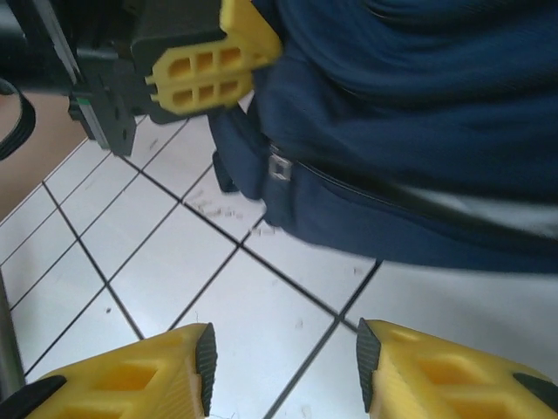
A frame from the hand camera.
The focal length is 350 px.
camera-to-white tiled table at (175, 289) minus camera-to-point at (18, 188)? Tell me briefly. Just about -26.0 cm.
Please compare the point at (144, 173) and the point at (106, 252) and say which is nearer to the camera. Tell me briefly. The point at (106, 252) is closer.
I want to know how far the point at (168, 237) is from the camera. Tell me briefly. That's 31.0 cm.
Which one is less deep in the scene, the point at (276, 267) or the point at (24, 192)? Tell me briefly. That would be the point at (276, 267).
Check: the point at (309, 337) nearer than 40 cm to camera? yes
